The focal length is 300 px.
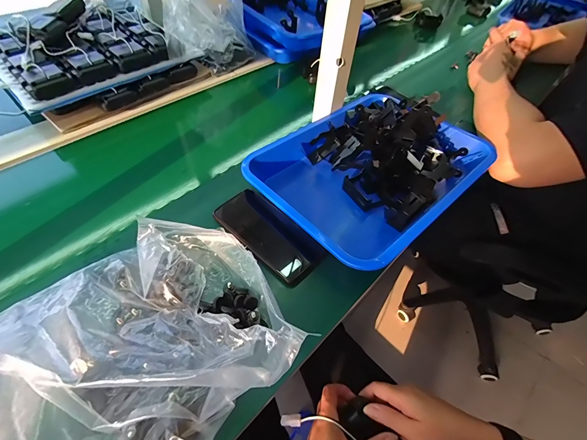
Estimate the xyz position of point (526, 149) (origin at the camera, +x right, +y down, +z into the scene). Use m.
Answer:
(0.372, -0.112, 0.475)

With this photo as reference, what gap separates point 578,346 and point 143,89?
5.247ft

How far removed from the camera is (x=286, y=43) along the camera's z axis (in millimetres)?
713

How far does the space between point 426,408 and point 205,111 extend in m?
0.742

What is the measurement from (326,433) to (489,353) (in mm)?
951

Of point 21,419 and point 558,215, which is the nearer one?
point 21,419

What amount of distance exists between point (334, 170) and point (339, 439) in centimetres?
37.8

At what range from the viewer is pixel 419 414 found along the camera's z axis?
34.7 centimetres

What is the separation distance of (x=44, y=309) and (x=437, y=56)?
3.416ft

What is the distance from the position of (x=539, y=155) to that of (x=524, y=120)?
2.57 inches

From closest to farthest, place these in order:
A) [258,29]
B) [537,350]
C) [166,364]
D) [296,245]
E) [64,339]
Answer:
[166,364]
[64,339]
[296,245]
[258,29]
[537,350]

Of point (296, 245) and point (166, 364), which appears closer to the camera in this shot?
point (166, 364)

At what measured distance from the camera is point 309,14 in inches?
34.69

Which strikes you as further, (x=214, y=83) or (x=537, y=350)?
(x=537, y=350)

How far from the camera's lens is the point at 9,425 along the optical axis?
0.260 meters

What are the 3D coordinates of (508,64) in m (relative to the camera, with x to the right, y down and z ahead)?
(0.459, -0.332, 0.635)

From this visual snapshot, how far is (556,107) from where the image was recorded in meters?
0.621

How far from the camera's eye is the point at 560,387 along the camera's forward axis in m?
1.028

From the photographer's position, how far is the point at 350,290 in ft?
1.346

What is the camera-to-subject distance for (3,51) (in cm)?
55.5

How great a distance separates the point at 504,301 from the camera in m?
0.726

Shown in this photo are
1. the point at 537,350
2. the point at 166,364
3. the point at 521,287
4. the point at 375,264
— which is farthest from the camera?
the point at 537,350

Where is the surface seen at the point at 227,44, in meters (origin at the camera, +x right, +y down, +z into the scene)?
(-0.157, -0.413, 0.702)
